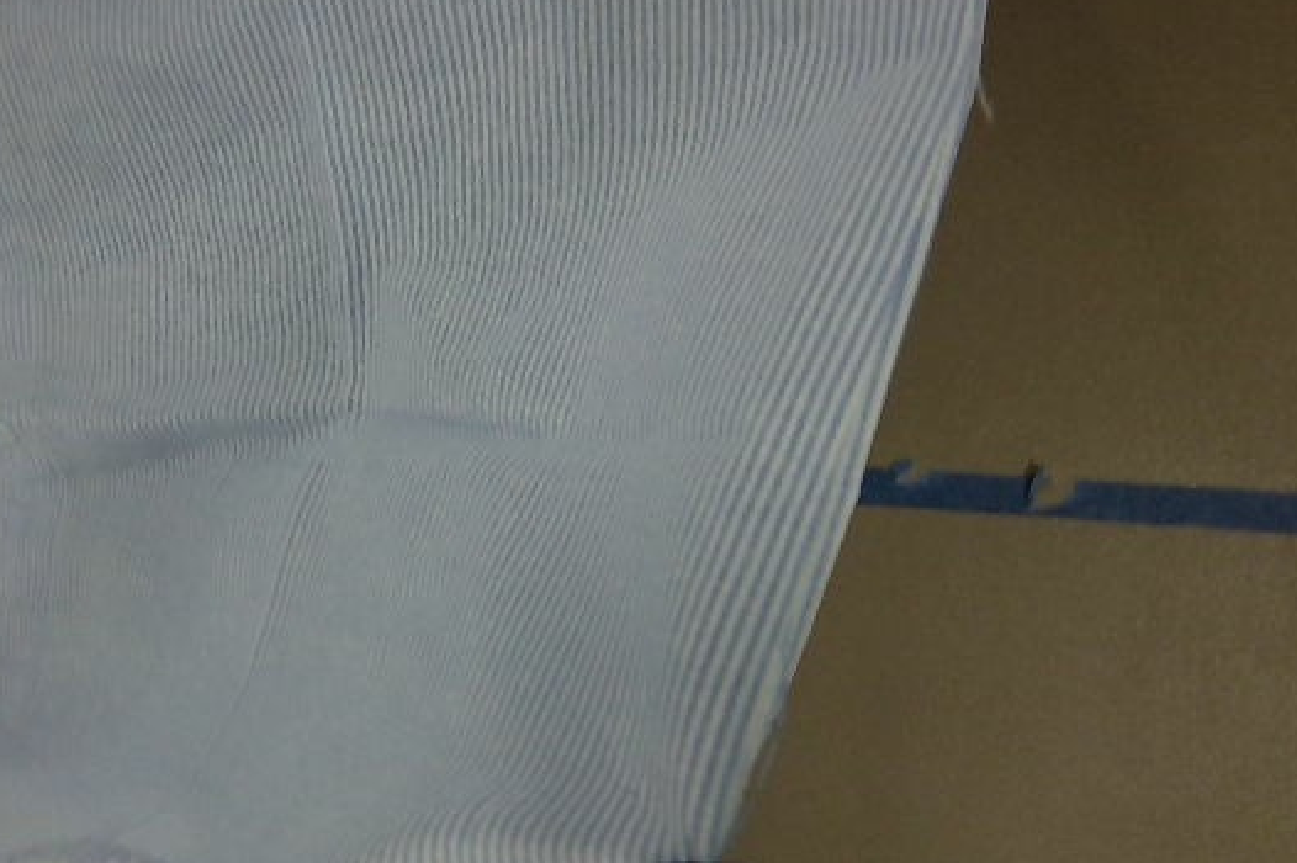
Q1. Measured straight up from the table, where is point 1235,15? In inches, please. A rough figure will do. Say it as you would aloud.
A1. Zero inches

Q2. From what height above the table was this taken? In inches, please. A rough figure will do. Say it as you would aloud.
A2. Ten inches

